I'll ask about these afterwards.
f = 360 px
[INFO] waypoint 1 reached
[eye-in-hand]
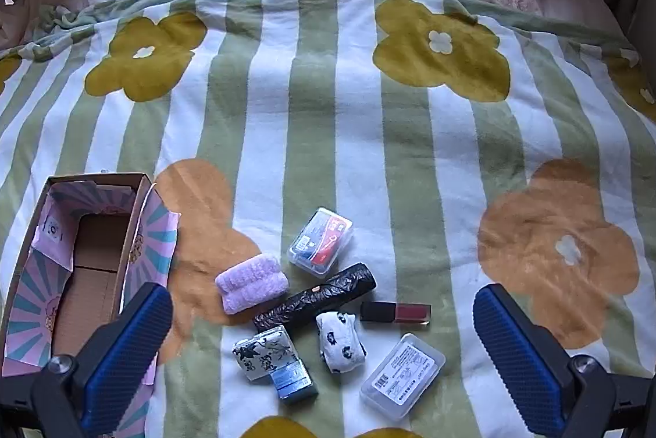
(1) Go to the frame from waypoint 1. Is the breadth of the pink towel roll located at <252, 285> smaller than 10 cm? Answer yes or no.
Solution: Yes.
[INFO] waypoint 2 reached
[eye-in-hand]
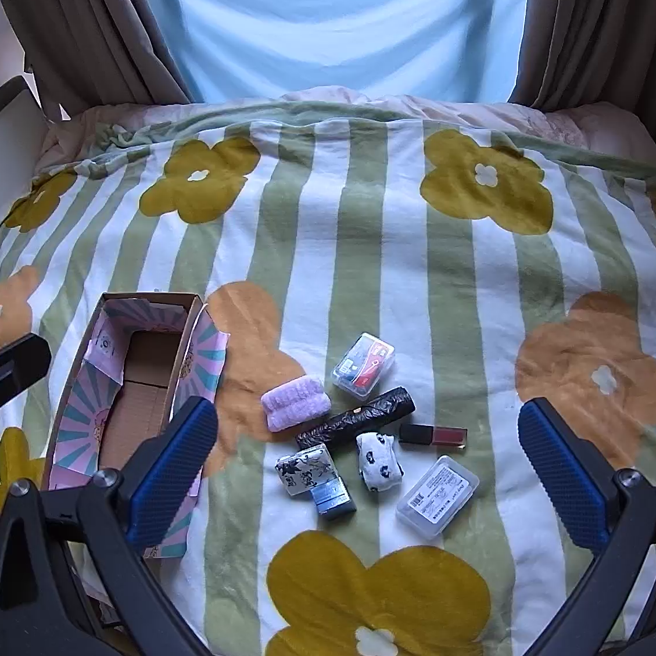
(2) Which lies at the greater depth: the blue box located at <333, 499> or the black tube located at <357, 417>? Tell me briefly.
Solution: I'd go with the black tube.
